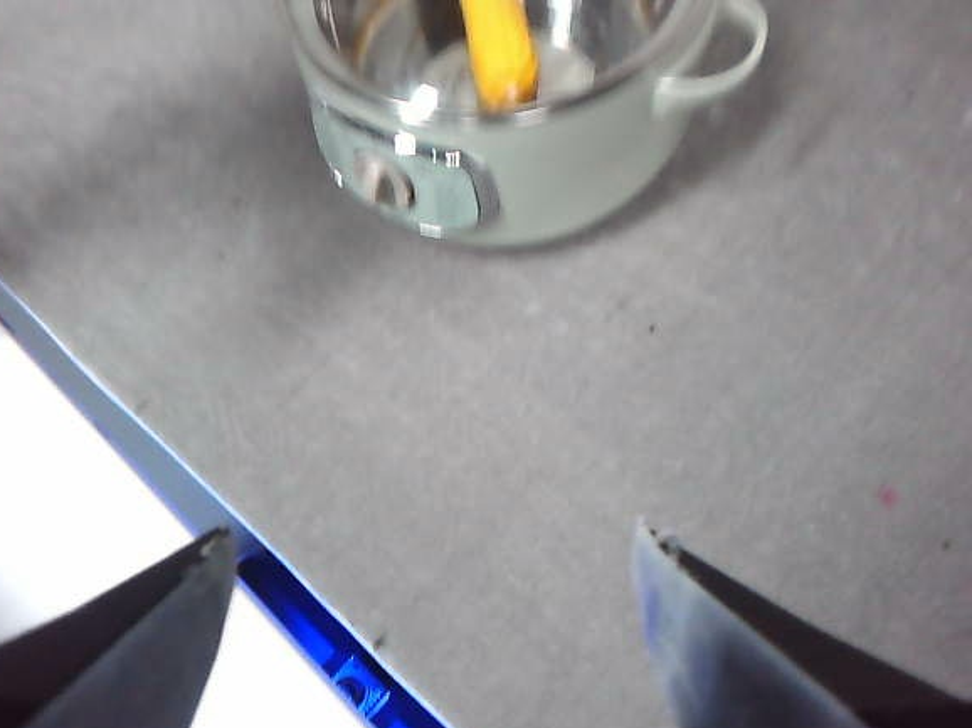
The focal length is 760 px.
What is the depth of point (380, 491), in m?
0.45
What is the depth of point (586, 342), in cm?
46.9
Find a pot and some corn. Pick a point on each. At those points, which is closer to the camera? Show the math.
Pot: at (518, 158), depth: about 39.3 cm
Corn: at (498, 49), depth: about 44.1 cm
Depths: 39.3 < 44.1
Closer: pot
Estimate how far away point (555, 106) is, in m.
0.37
